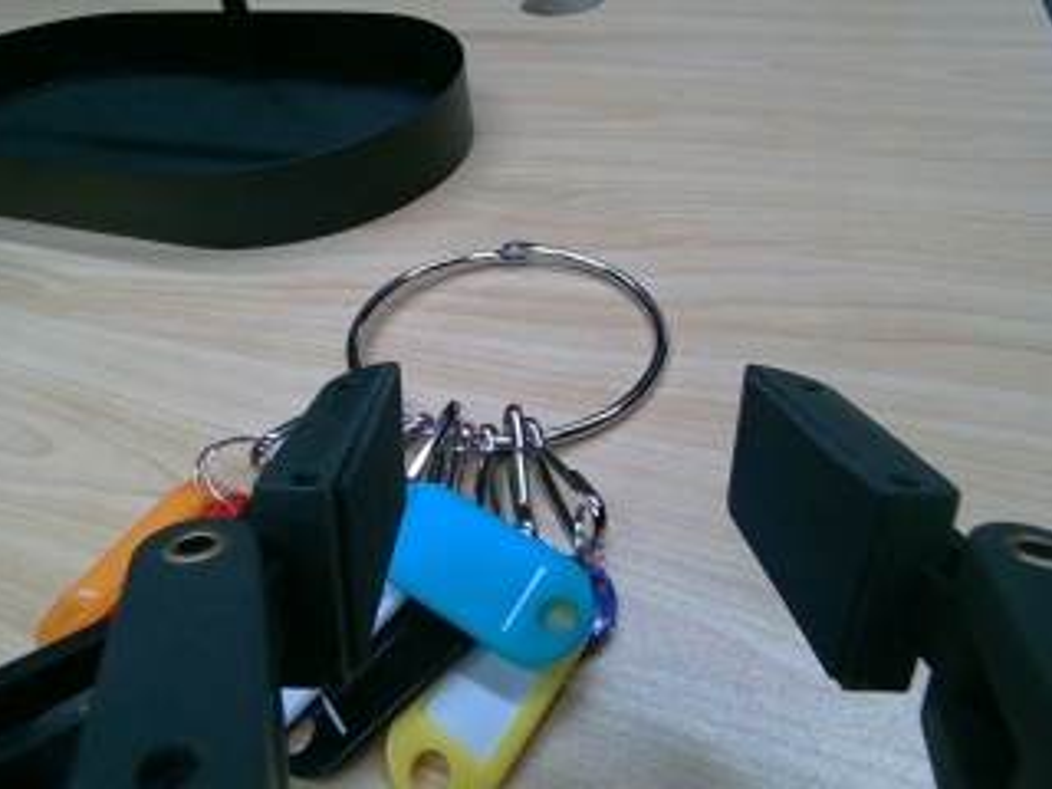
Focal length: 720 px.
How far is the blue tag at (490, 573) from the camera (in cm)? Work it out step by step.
Real size ≈ 2.0 cm
Edge pixels: (460, 628), (515, 531)
Size in pixels = sqrt((515 - 460)^2 + (628 - 531)^2) = 112 px
Depth = focal length * real size / size in pixels = 720 * 2.0 / 112 = 12.9 cm
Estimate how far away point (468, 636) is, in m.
0.131
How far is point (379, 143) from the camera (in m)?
0.246
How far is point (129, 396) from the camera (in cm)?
20.5
